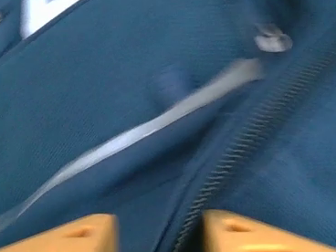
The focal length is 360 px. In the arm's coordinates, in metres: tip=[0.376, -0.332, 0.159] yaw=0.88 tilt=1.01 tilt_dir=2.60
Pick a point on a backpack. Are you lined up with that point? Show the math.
Backpack: pixel (92, 109)
Where the gripper would land, going straight down: (160, 232)
Gap right in the picture ≈ -0.052 m
Gap up in the picture ≈ 0.075 m
Picture right, in the arm's axes = (cos(yaw), sin(yaw)) = (cos(0.88), sin(0.88)) = (0.637, 0.771)
Picture up, in the arm's axes = (-sin(yaw), cos(yaw)) = (-0.771, 0.637)
Move = gap right × picture right + gap up × picture up = -0.052 × (0.637, 0.771) + 0.075 × (-0.771, 0.637) = (-0.091, 0.008) m
Goal = tip + move = (0.376, -0.332) + (-0.091, 0.008) = (0.285, -0.324) m
Length of the move = √((-0.091)² + 0.008²) = 0.091 m
Lined up (within 0.02 m)? 0.091 ≥ 0.02, so no
